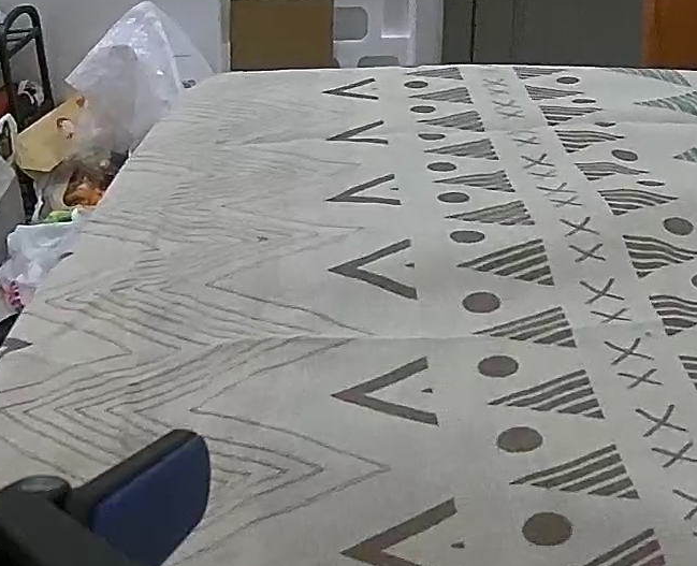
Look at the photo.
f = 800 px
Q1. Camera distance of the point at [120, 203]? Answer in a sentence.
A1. Relative to the camera, the point at [120, 203] sits at a depth of 483mm.

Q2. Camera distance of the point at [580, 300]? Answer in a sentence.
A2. Relative to the camera, the point at [580, 300] sits at a depth of 391mm.

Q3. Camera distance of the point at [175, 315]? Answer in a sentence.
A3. Relative to the camera, the point at [175, 315] sits at a depth of 388mm.

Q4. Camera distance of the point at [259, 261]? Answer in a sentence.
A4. Relative to the camera, the point at [259, 261] sits at a depth of 421mm.

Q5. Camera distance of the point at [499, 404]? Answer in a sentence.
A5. Relative to the camera, the point at [499, 404] sits at a depth of 334mm.

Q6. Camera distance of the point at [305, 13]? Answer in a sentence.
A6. Relative to the camera, the point at [305, 13] sits at a depth of 1749mm.

